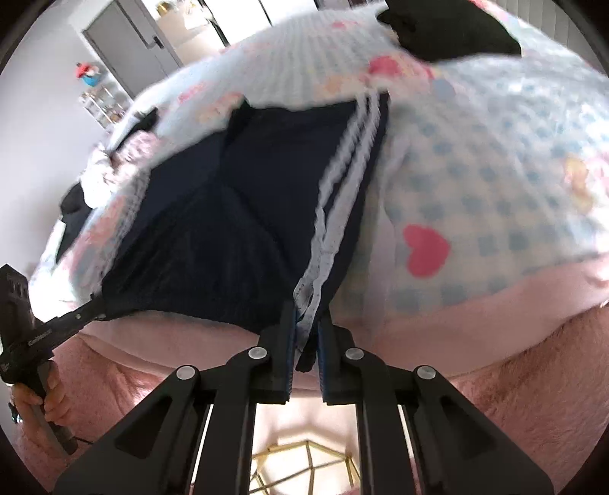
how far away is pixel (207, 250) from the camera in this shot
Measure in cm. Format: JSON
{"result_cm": 18.7}
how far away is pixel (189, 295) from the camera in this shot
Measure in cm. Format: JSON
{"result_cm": 17.4}
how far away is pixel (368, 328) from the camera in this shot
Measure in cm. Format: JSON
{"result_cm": 12.9}
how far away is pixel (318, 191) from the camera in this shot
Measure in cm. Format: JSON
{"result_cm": 17.3}
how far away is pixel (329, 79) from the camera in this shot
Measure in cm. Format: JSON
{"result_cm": 29.9}
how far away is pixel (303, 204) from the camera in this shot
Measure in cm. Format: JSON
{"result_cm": 17.2}
